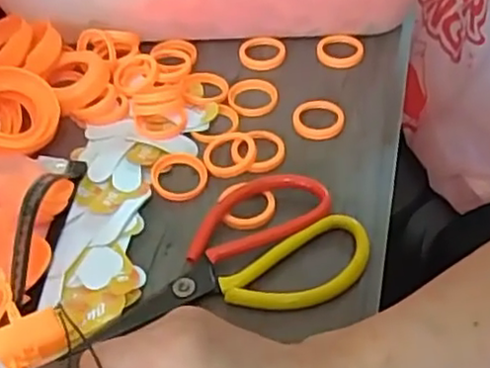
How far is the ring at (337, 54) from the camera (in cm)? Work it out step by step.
Opposite edges: (315, 52), (364, 52)
Actual size ≈ 3.7 cm
Apparent size = 364 - 315 = 49 px
Focal length ≈ 670 px
Depth = focal length * actual size / apparent size = 670 * 3.7 / 49 = 50.6 cm
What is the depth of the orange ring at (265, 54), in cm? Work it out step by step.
Opposite edges: (238, 54), (286, 54)
Actual size ≈ 3.7 cm
Apparent size = 286 - 238 = 48 px
Depth = focal length * actual size / apparent size = 670 * 3.7 / 48 = 51.6 cm
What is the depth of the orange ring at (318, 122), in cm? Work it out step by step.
Opposite edges: (292, 120), (345, 120)
Actual size ≈ 3.7 cm
Apparent size = 345 - 292 = 53 px
Depth = focal length * actual size / apparent size = 670 * 3.7 / 53 = 46.8 cm
